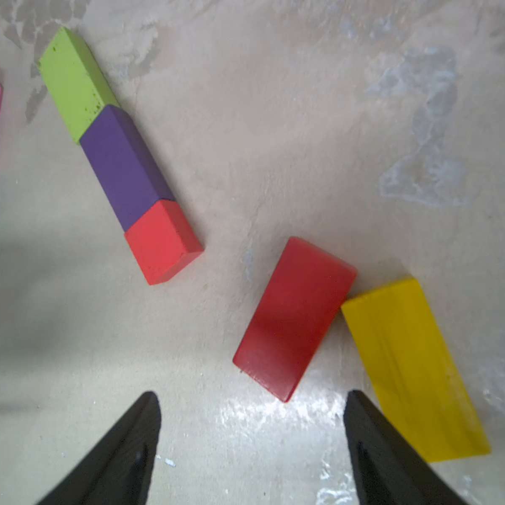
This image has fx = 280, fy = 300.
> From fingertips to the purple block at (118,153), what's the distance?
approx. 136 millimeters
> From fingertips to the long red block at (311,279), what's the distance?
approx. 51 millimeters
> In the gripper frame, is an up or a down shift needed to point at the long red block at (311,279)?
up
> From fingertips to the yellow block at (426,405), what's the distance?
approx. 63 millimeters
